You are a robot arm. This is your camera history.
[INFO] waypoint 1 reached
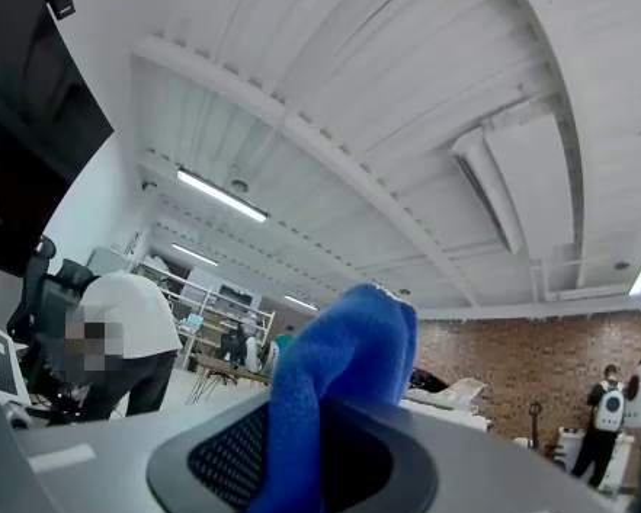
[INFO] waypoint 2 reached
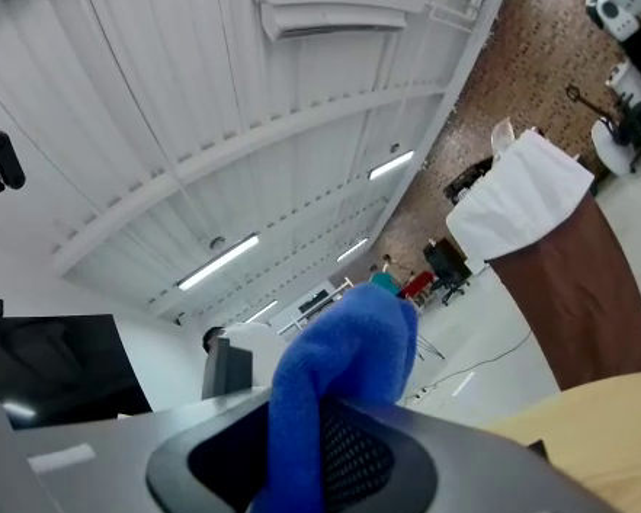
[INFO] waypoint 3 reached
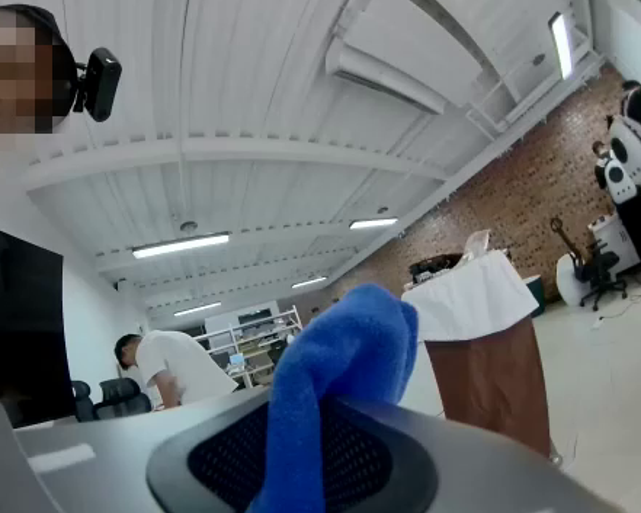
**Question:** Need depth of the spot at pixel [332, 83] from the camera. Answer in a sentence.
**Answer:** It's 1.8 m away.

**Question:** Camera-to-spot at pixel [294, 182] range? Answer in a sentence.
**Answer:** That's 2.9 m.

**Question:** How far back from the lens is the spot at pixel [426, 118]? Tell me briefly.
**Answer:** Maybe 2.5 m.

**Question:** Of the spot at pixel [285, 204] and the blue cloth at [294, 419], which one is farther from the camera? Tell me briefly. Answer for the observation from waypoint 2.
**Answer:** Farther: the spot at pixel [285, 204]

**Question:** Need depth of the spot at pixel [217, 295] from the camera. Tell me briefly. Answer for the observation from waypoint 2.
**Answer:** 4.0 m or so.

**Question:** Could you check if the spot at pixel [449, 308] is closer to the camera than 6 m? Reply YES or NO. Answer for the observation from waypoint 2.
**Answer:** YES.

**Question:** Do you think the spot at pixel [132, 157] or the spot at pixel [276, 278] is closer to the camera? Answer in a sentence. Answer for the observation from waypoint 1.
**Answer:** The spot at pixel [132, 157] is closer to the camera.

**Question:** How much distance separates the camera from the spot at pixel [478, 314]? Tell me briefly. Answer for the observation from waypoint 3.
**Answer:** 0.6 m, roughly.

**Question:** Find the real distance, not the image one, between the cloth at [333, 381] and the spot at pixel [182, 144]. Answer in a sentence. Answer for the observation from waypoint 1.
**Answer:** They're about 3.2 m apart.

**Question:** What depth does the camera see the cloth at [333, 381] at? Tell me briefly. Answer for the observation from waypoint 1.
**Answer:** Looks like 0.1 m.

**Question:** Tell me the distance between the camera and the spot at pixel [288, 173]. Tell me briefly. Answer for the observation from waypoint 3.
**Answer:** About 2.7 m from the camera.

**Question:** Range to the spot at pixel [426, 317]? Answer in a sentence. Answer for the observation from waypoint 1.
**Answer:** I'd estimate 4.4 m.

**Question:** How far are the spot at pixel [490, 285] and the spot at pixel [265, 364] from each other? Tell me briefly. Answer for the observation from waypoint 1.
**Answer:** 3.8 m

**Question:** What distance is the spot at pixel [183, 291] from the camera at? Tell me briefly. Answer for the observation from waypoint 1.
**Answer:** Depth: 4.0 m.

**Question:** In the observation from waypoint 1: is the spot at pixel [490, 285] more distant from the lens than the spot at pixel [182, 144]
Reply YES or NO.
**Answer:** YES.

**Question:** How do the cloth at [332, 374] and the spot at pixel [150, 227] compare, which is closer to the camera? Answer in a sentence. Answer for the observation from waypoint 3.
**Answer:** The cloth at [332, 374] is in front.

